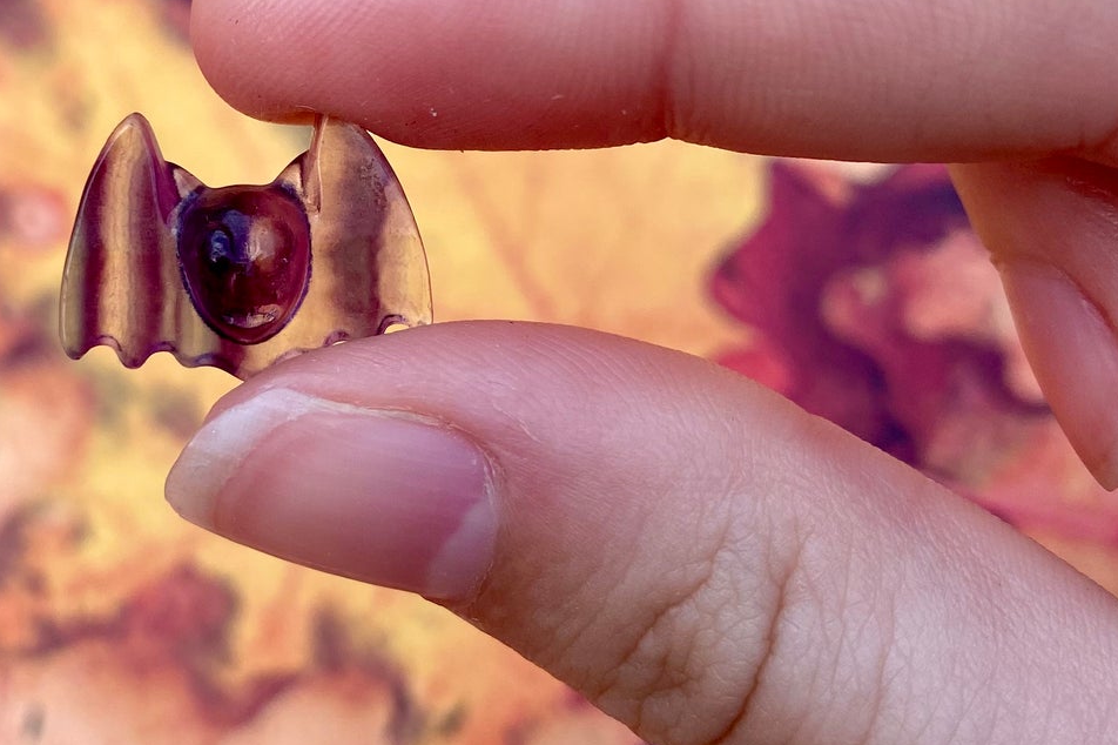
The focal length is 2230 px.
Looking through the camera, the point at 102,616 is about 15.4 cm away.
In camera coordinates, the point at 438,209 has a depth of 16.1 cm.
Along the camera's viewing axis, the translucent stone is 11.9 cm out.
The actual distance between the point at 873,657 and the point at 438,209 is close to 5.8 cm.
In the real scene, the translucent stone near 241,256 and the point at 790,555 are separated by 3.2 cm, point to point.
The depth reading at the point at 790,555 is 11.2 cm.
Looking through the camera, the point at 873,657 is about 11.1 cm away.
